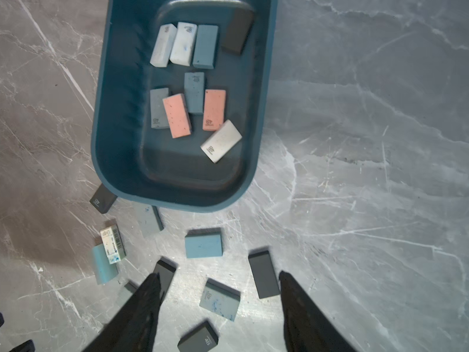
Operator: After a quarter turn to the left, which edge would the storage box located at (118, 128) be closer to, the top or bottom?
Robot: bottom
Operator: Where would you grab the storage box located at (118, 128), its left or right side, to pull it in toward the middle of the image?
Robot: right
